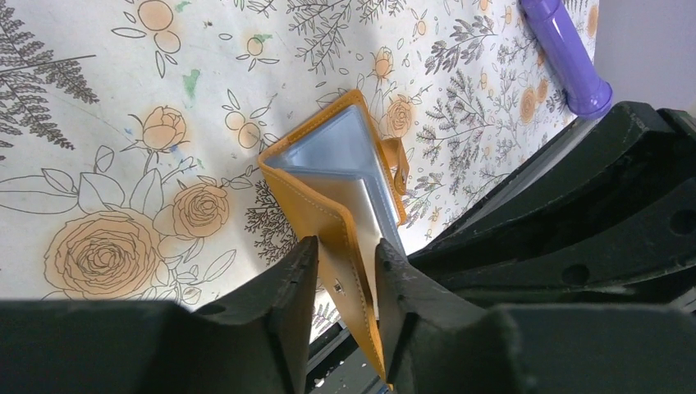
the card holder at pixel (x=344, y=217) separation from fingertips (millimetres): 37
